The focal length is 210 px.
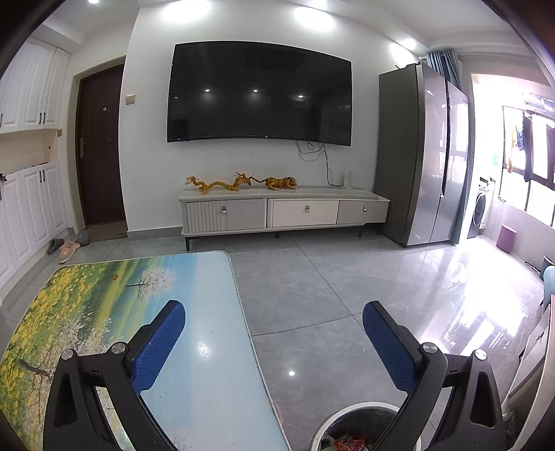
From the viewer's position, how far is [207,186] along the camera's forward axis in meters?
1.513

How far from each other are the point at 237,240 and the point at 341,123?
4.502 ft

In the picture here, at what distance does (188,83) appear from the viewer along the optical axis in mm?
1197

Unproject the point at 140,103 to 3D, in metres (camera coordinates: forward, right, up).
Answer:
(1.212, -1.089, 1.127)

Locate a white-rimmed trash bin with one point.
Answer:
(350, 428)

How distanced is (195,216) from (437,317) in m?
1.703

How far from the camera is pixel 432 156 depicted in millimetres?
1359

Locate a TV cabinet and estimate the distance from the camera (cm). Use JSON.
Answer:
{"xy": [284, 212], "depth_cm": 161.7}

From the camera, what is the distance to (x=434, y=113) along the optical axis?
119.3 centimetres

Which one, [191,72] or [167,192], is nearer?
[191,72]

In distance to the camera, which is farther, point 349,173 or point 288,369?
point 349,173

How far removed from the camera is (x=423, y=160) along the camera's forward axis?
1.352 m

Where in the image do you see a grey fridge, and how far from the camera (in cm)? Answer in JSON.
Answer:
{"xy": [420, 156], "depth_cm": 136.1}

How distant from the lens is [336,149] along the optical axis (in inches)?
70.50

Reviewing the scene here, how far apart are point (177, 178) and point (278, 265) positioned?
106.4 centimetres

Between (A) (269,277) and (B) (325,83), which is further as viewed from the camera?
(B) (325,83)

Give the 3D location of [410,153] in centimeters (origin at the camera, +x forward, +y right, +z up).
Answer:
(145.9, 118.4, 76.8)

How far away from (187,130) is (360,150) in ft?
5.188

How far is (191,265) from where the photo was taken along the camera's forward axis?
49.3cm

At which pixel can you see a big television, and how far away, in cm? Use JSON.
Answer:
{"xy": [260, 94], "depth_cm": 138.1}

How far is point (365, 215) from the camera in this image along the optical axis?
1809mm
